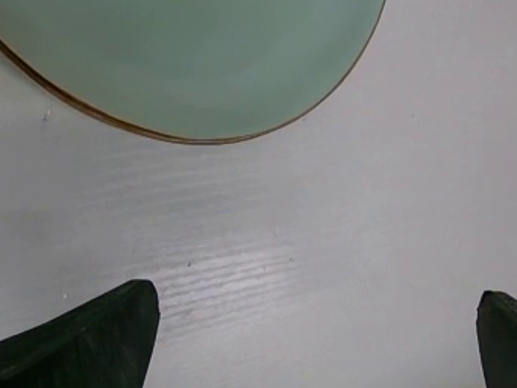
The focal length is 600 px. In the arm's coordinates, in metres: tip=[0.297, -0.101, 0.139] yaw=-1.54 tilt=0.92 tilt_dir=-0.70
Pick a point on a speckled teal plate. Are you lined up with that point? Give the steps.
Speckled teal plate: at (191, 2)
Going straight down, the gripper lands at: (119, 214)
Error right in the image ≈ 0.034 m
Error up in the image ≈ 0.084 m
Image right, in the arm's axes = (cos(yaw), sin(yaw)) = (cos(-1.54), sin(-1.54)) = (0.031, -1.000)
Image up, in the arm's axes = (-sin(yaw), cos(yaw)) = (1.000, 0.031)
Move = error right × image right + error up × image up = 0.034 × (0.031, -1.000) + 0.084 × (1.000, 0.031) = (0.085, -0.031) m
New position = tip + move = (0.297, -0.101) + (0.085, -0.031) = (0.382, -0.132) m
Length of the move = √(0.085² + (-0.031)²) = 0.090 m
Lined up (within 0.02 m)? 0.090 ≥ 0.02, so no
